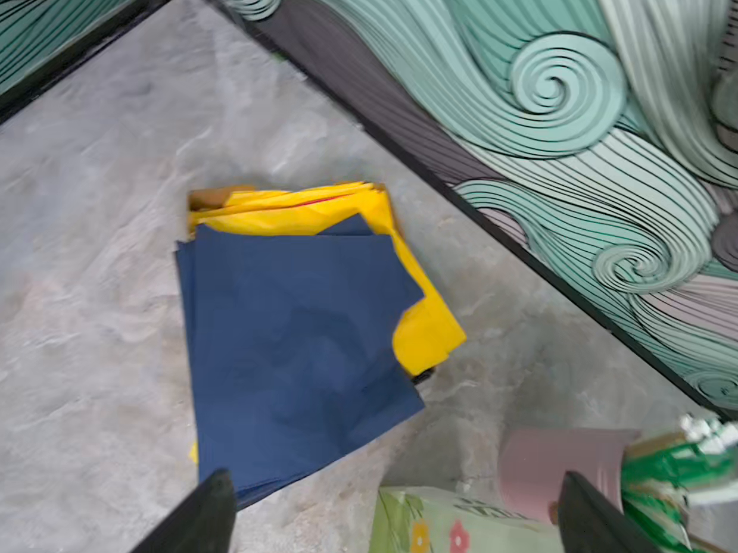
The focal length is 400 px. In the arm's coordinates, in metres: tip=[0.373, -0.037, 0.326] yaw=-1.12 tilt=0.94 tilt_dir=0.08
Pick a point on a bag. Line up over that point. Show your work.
Bag: at (451, 546)
Where the gripper would land: (241, 453)
Error right in the image: about 0.139 m
Error up in the image: about -0.056 m
Image right, in the arm's axes = (cos(yaw), sin(yaw)) = (cos(-1.12), sin(-1.12)) = (0.436, -0.900)
Image up, in the arm's axes = (-sin(yaw), cos(yaw)) = (0.900, 0.436)
Move = error right * image right + error up * image up = 0.139 * (0.436, -0.900) + (-0.056) * (0.900, 0.436) = (0.010, -0.150) m
New position = tip + move = (0.373, -0.037) + (0.010, -0.150) = (0.383, -0.187) m
Distance to move = sqrt(0.010^2 + (-0.150)^2) = 0.150 m
Already lined up (within 0.02 m)? 0.150 >= 0.02, so no
